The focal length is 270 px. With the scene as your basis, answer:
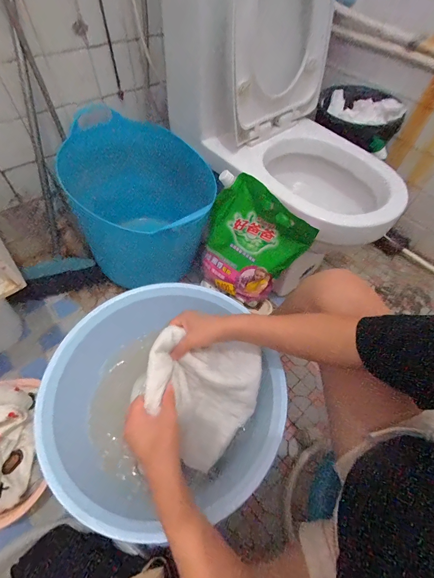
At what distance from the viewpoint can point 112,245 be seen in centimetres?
87.3

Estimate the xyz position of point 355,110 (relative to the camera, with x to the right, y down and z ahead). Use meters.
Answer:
(0.465, -0.602, 0.922)

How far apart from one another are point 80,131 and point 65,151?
7.6 cm

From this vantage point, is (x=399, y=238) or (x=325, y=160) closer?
(x=325, y=160)

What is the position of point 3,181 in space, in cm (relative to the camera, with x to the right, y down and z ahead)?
(-59.7, -30.3, 76.7)

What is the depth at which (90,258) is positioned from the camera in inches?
34.75

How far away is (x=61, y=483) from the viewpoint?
1.223 feet

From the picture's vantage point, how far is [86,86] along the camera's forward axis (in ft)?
2.441

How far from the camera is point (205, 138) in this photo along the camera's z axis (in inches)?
29.06

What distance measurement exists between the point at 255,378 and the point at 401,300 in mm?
786

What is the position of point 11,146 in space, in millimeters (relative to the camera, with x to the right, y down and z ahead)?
(-542, -375, 721)

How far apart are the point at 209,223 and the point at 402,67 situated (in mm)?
803

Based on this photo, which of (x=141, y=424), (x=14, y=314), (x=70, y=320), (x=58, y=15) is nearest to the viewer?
(x=141, y=424)

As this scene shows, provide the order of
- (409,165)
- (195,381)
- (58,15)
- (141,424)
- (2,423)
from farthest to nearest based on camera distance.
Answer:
(409,165) → (58,15) → (2,423) → (195,381) → (141,424)

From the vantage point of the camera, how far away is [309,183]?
0.828 meters

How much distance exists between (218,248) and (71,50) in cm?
61.3

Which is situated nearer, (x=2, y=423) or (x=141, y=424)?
(x=141, y=424)

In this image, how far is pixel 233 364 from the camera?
478mm

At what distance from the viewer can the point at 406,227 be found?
1014 mm

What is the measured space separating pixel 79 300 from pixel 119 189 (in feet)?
1.235

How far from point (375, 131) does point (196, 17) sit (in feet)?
2.019

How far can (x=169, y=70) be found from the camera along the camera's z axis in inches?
28.28

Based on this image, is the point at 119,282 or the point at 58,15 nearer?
the point at 58,15
